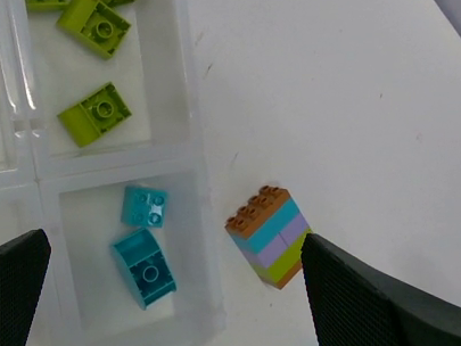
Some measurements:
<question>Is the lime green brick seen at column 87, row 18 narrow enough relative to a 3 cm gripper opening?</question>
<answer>no</answer>
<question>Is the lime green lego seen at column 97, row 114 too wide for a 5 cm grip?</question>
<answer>no</answer>
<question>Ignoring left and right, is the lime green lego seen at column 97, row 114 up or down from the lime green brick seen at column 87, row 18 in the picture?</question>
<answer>down</answer>
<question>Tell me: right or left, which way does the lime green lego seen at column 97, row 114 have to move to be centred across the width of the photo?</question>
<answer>right</answer>
